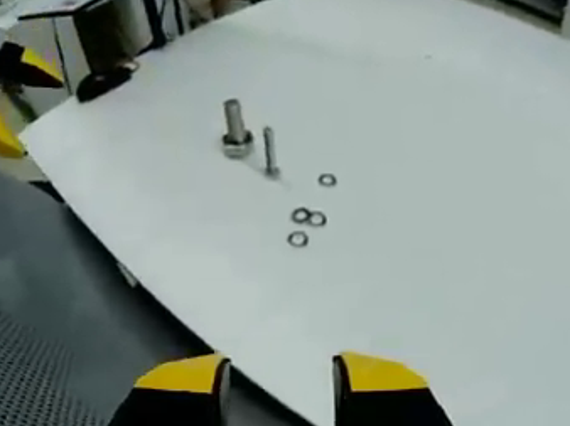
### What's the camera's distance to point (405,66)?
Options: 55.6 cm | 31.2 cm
55.6 cm

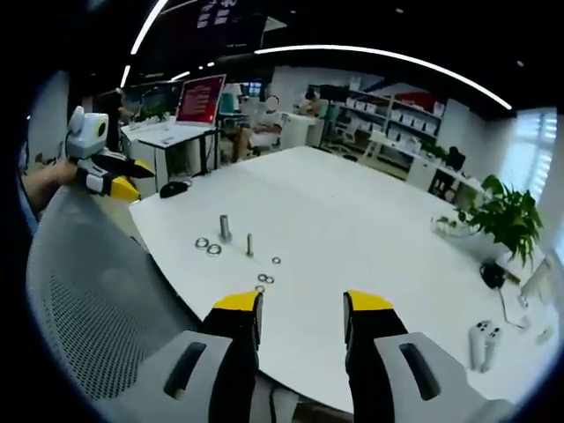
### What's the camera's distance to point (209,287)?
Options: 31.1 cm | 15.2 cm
31.1 cm

